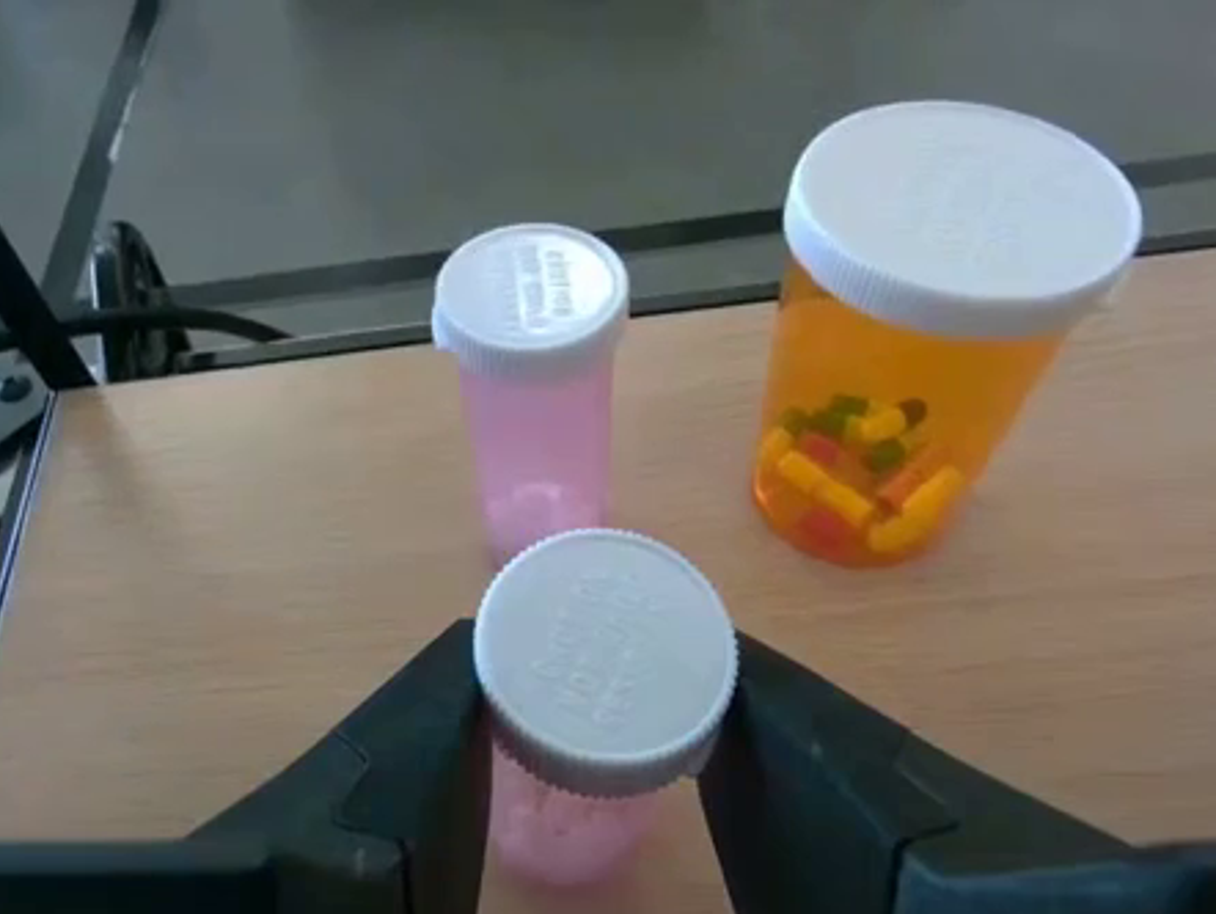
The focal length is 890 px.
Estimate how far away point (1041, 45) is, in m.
1.871
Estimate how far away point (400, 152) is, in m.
1.830
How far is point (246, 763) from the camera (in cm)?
15.0
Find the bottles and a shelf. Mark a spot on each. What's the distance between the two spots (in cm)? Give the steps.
Bottles: pixel (917, 328), depth ≈ 11.4 cm
Shelf: pixel (312, 551), depth ≈ 17.5 cm
Offset in the image plane ≈ 9.7 cm
Depth offset = 17.5 - 11.4 = 6.1 cm
Distance = √(offset in the image plane² + depth offset²) = √(9.7² + 6.1²) = 11.5 cm
